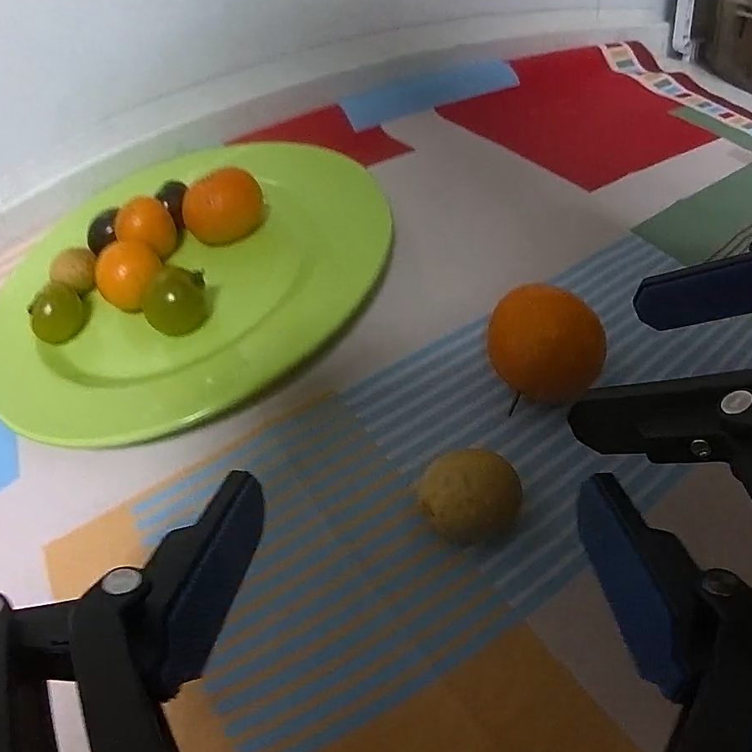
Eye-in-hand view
Query: Which is the narrower of the two in the real world, the orange located at <544, 340> or the small yellow-green fruit located at <470, 492>?
Result: the small yellow-green fruit
Query: The orange located at <544, 340> stays where it is. Does the small yellow-green fruit located at <470, 492> need to move up or down in the image to get there?
Result: up
Query: which direction does the orange located at <544, 340> need to be dragged to reach the green plate located at <283, 287>, right or left?
Result: left
Query: If the small yellow-green fruit located at <470, 492> stays put, which way does the green plate located at <283, 287> go to reach it, right or left?
Result: right
Query: Seen from the camera, does the small yellow-green fruit located at <470, 492> appear farther or closer than the green plate located at <283, 287>?
Result: closer
